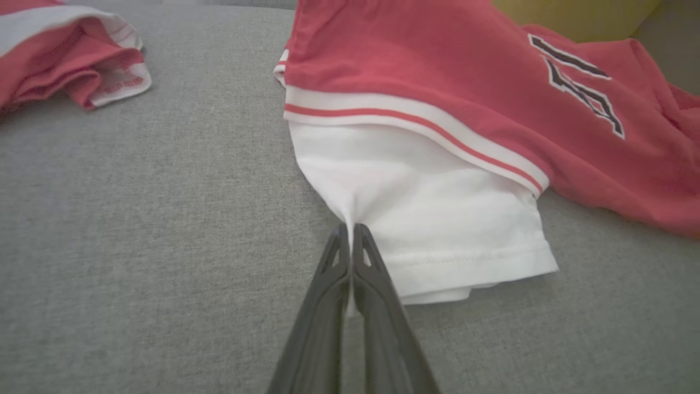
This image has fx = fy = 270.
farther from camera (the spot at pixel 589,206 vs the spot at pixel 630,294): spot at pixel 589,206
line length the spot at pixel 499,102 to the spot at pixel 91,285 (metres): 0.210
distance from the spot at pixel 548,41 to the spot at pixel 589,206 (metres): 0.109
